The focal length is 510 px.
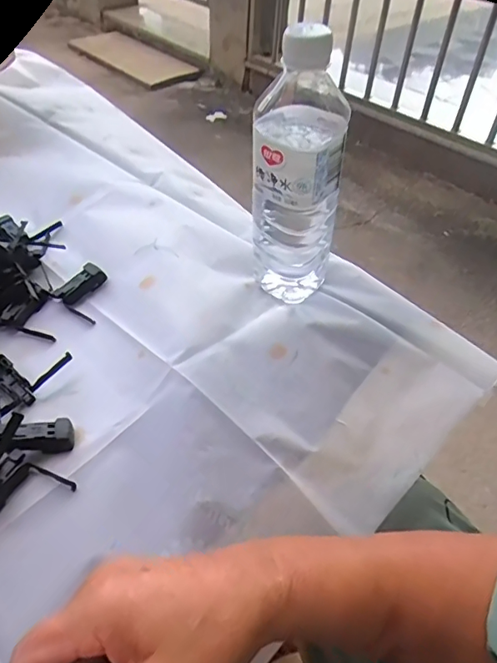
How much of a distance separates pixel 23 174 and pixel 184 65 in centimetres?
203.0

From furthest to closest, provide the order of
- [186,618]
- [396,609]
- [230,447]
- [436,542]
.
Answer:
[230,447] > [436,542] > [396,609] > [186,618]

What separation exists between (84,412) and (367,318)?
0.788 ft

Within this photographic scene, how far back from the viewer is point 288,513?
1.068 ft

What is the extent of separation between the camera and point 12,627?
274 millimetres

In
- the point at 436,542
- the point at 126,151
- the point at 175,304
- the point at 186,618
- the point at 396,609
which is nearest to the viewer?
the point at 186,618

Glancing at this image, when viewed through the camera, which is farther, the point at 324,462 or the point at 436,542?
the point at 324,462

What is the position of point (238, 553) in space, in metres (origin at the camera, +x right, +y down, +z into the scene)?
(-0.005, 0.109, 0.250)

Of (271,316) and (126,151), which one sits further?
(126,151)

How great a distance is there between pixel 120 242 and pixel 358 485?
12.20 inches

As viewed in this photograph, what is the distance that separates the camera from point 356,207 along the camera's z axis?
158.2cm

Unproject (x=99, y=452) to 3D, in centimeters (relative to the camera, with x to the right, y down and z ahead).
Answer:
(-10.3, 8.4, 35.0)

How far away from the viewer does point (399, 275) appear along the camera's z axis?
1.451m

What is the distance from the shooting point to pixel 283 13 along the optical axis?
207.1cm

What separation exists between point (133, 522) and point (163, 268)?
0.227 meters

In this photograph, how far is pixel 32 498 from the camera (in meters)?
0.326

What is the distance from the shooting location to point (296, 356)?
0.403m

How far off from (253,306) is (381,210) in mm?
1291

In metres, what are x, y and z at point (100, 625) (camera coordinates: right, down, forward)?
(-0.062, 0.124, 0.213)

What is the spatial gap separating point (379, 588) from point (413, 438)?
0.457ft

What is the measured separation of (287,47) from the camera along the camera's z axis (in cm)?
32.5

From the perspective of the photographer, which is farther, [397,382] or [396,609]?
[397,382]

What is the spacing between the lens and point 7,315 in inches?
16.73
